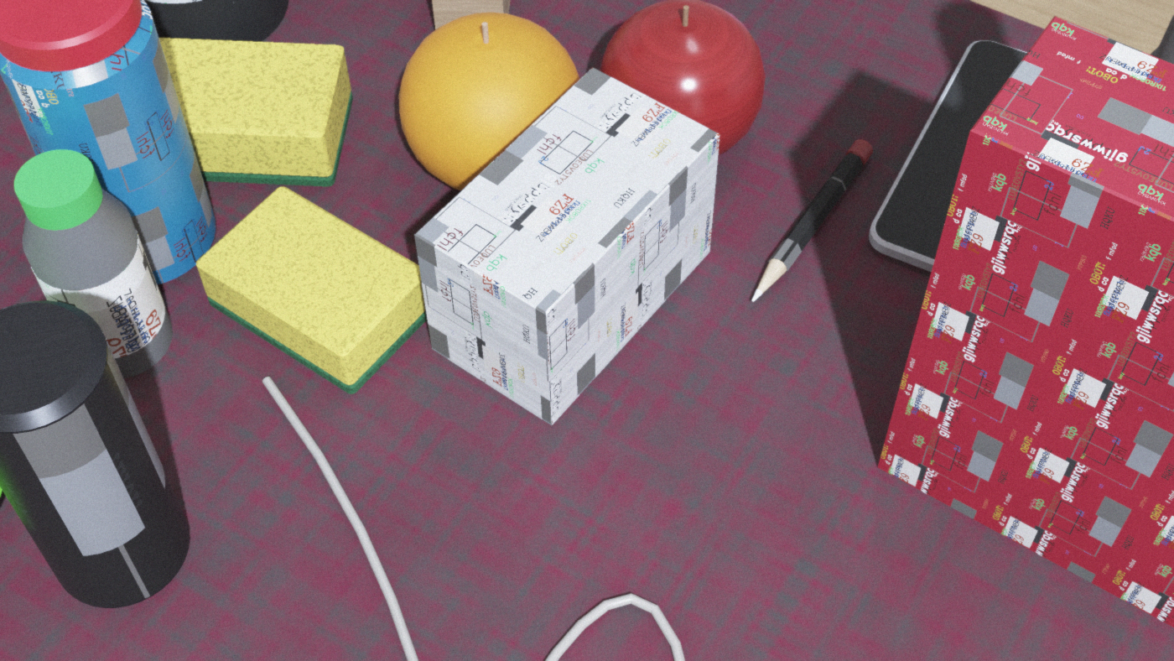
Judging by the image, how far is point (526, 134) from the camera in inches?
25.07

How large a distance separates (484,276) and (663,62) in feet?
0.490

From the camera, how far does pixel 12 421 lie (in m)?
0.491

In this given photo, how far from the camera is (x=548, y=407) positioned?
634 mm

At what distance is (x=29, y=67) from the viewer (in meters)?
0.581

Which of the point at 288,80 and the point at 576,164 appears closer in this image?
the point at 576,164

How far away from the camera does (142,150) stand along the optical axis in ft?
2.047

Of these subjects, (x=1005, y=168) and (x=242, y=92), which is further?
(x=242, y=92)

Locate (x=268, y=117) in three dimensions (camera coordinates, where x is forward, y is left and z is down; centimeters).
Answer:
(70.3, 14.5, -9.7)

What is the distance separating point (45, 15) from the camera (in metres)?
0.580

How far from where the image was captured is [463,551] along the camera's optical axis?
0.611m

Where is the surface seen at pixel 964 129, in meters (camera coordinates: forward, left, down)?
(0.733, -0.180, -0.096)

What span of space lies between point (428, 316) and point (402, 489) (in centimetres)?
7.4

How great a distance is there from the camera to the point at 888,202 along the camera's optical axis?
706 millimetres

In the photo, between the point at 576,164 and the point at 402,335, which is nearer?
the point at 576,164

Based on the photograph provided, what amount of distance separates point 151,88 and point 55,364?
15.3 cm

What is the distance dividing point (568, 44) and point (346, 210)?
0.150 metres
